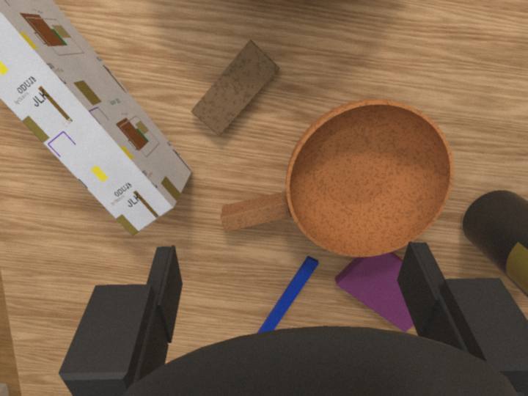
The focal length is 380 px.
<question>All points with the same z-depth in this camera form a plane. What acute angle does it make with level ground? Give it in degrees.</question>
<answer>23</answer>
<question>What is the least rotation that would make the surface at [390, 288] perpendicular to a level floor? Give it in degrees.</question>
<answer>90</answer>
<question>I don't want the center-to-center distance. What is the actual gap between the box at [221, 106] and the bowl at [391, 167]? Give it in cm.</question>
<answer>4.4</answer>
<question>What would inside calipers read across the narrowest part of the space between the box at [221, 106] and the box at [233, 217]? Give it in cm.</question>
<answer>6.0</answer>
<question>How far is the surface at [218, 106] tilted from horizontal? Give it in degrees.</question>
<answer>0</answer>
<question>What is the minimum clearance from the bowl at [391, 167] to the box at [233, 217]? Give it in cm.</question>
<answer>0.7</answer>
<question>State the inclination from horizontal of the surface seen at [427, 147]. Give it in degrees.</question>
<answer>60</answer>
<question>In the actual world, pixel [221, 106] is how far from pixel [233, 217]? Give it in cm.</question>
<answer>8.5</answer>
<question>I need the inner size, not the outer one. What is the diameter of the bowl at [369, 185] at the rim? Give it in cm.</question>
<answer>11.0</answer>
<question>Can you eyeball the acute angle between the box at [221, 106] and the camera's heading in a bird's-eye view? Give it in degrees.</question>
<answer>44</answer>
